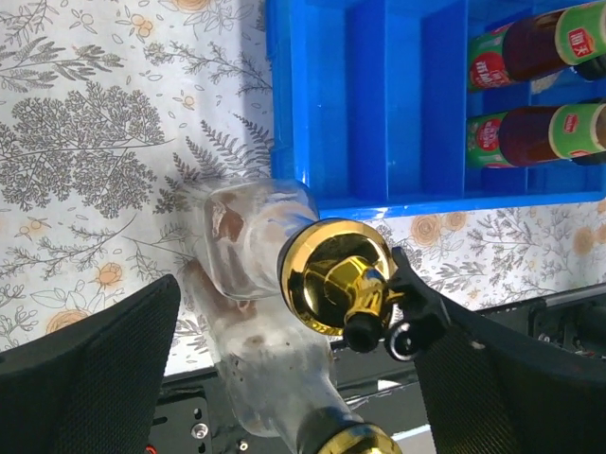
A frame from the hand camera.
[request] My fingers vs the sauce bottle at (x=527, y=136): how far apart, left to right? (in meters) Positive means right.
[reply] +0.191
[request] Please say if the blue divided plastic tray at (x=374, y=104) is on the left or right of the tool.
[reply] right
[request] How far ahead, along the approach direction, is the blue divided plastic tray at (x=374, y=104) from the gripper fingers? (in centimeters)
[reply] 23.0
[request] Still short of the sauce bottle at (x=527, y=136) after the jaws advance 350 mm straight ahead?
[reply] no
